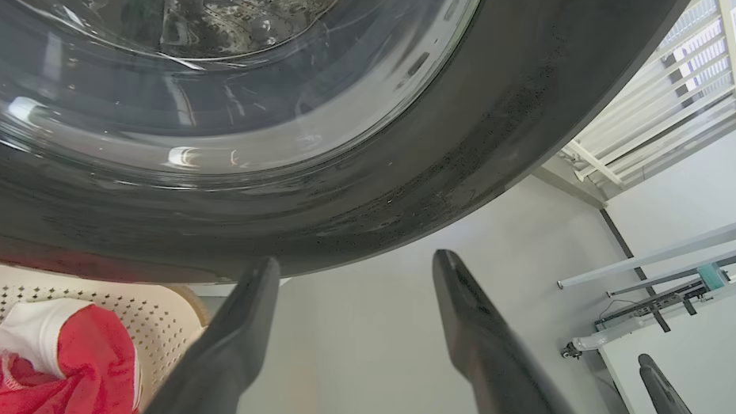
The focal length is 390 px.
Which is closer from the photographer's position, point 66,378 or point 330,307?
point 66,378

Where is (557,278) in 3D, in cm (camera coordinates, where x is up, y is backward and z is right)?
(-27.4, -146.6, 72.2)

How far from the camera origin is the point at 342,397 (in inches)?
23.56

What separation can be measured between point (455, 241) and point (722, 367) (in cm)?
84.4

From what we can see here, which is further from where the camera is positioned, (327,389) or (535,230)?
(535,230)

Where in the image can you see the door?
(533, 38)

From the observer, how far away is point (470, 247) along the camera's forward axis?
1.143m

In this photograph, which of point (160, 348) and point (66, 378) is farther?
point (160, 348)

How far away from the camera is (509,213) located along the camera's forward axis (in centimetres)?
148.0

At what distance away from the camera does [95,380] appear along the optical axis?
0.984ft

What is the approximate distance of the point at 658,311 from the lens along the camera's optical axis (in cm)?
120.8

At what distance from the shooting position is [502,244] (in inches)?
51.15

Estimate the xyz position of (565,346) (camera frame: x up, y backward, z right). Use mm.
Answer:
(-456, -1254, 643)

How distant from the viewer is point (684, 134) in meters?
1.965

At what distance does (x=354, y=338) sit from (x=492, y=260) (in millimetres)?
665

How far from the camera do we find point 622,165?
2.133 metres

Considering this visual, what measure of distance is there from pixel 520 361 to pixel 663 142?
2.517 meters

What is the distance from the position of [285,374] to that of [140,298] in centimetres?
25.3
